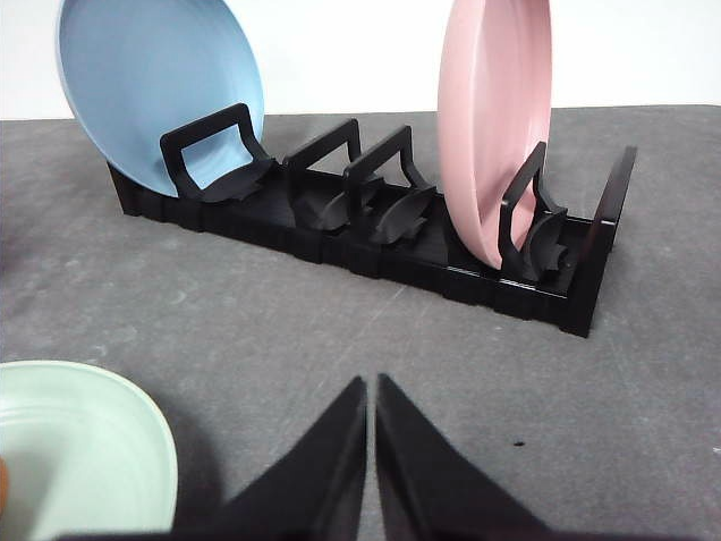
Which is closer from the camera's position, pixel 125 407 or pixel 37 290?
pixel 125 407

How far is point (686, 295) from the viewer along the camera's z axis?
33.7 centimetres

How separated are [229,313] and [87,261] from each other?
0.145 m

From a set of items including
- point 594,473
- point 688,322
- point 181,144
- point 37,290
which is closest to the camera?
point 594,473

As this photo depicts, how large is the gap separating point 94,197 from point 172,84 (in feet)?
0.449

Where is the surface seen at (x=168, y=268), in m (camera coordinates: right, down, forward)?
(-0.146, -0.002, 0.393)

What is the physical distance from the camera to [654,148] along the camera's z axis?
0.552 m

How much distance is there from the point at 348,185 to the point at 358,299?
78mm

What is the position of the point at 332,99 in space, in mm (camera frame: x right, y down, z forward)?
(-37, -232, 695)

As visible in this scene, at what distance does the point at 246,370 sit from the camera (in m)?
0.298

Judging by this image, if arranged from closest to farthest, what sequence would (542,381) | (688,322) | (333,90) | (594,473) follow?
1. (594,473)
2. (542,381)
3. (688,322)
4. (333,90)

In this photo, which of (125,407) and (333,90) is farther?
(333,90)

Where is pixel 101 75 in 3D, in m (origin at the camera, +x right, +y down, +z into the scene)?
(-0.201, -0.151, 0.403)

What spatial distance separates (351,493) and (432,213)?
0.358m

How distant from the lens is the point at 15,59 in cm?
69.7

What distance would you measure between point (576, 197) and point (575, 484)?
30.3 centimetres

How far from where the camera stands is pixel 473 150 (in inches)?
10.08

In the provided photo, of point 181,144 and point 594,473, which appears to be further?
point 181,144

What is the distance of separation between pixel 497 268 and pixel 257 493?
0.262 metres

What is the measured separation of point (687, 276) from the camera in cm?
35.6

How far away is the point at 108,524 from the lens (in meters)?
0.219

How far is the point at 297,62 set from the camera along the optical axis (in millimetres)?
673

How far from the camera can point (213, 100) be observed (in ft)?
1.623
